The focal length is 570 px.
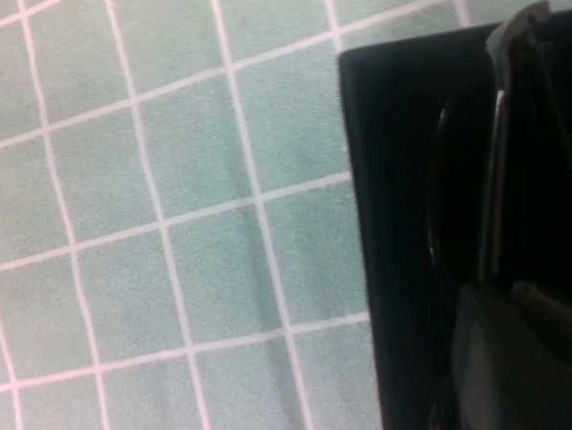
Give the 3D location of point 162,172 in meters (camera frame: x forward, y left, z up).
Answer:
(0.219, 0.047, 0.016)

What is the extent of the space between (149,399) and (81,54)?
13.6cm

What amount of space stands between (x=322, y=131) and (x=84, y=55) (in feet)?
0.33

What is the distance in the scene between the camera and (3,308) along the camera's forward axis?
239 mm

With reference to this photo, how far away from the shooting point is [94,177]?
22.7 centimetres

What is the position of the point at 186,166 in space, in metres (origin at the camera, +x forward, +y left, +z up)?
(0.217, 0.037, 0.018)

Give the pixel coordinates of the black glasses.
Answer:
[467, 185]

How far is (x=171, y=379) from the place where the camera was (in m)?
0.22

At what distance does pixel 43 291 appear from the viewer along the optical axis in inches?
9.21

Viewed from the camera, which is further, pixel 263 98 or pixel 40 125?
pixel 40 125

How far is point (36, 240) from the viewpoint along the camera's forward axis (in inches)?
9.26

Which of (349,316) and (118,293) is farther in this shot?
(118,293)

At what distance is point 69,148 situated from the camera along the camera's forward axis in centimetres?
23.0

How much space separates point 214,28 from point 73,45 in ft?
0.19

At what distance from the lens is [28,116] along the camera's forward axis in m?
0.23

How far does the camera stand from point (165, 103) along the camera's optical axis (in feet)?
0.72

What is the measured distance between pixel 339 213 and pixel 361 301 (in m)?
0.03
